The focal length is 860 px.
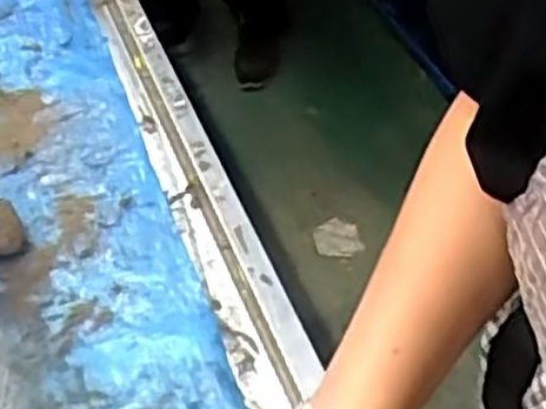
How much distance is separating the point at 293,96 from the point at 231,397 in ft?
4.07

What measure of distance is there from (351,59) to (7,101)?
3.665 ft

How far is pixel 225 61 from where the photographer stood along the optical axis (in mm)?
1784

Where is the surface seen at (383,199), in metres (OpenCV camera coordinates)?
(0.206, -0.012, 1.643)

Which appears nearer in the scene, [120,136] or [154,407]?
[154,407]

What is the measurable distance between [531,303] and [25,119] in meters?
0.52

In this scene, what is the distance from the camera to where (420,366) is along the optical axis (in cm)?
43.0

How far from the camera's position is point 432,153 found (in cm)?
48.6

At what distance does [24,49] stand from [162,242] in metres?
0.26

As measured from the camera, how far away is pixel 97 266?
2.127 feet

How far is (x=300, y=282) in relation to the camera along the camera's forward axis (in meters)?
1.53

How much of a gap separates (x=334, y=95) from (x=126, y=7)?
102.7 centimetres

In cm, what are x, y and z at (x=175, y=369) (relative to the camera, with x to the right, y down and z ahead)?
(-6.5, 10.9, 59.2)

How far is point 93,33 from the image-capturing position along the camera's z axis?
791 mm

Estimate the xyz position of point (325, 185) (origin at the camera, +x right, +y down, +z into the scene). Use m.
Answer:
(0.099, -0.039, 1.654)

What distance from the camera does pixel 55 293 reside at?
2.091ft

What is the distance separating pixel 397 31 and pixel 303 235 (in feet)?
1.56

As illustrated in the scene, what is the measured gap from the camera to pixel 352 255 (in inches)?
61.70

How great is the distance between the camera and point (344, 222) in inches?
62.95
